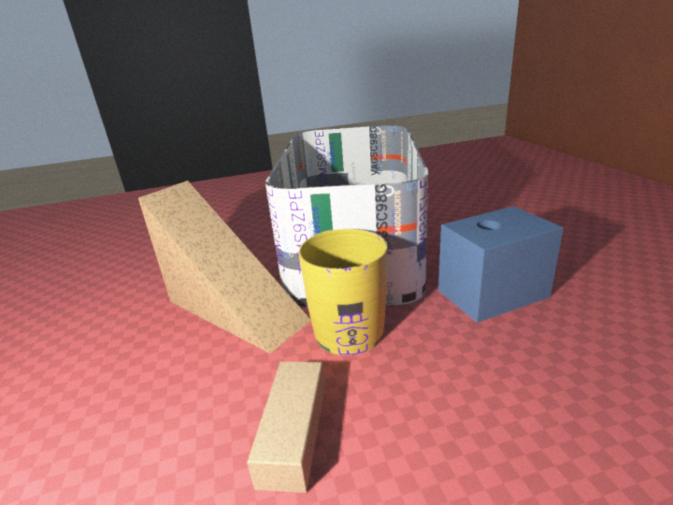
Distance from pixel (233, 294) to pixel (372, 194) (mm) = 155
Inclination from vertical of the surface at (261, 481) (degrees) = 0
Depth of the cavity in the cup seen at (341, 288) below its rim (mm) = 84
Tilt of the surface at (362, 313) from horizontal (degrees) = 87
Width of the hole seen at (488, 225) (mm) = 22
